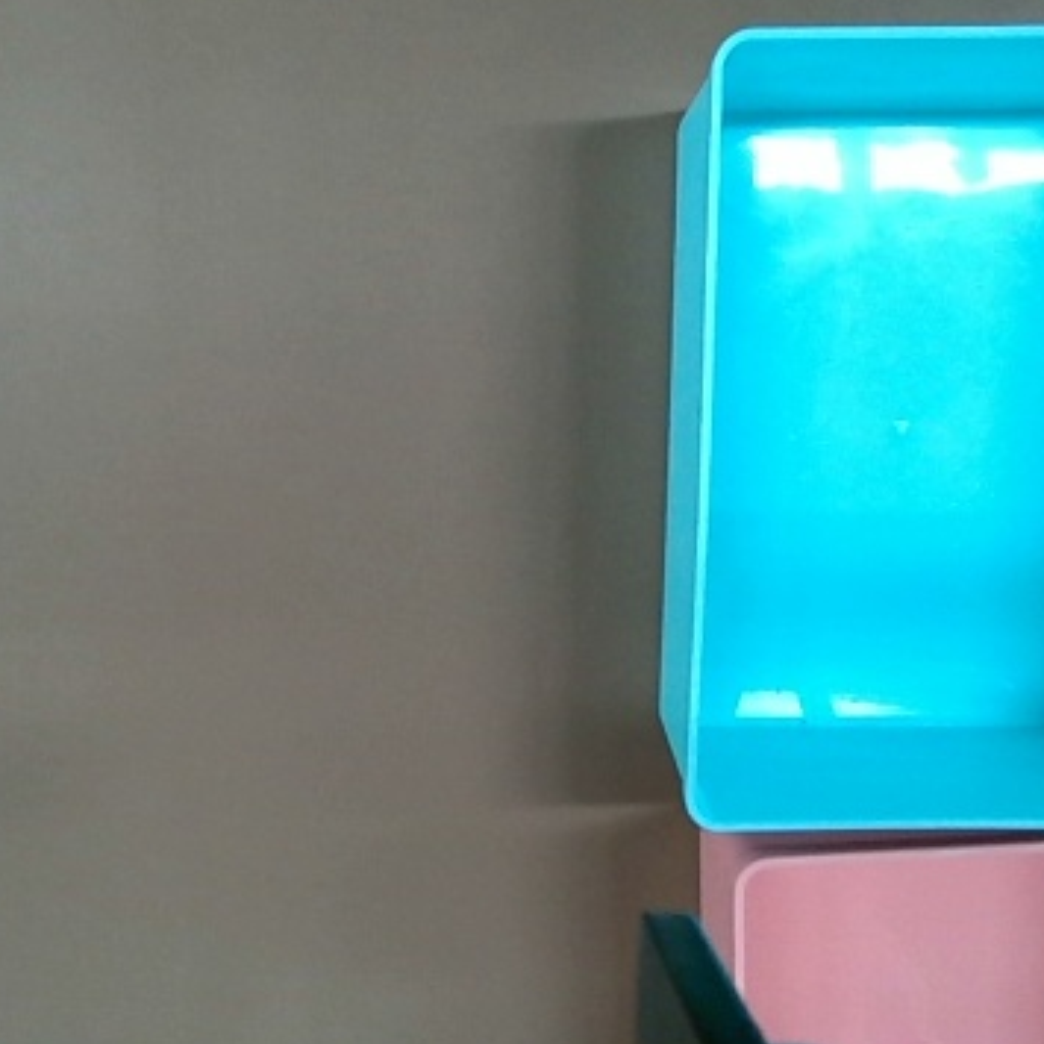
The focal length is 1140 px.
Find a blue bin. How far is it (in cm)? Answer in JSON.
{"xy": [992, 345], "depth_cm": 53.9}
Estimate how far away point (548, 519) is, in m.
0.550
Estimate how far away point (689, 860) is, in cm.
57.8
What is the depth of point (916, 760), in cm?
53.3
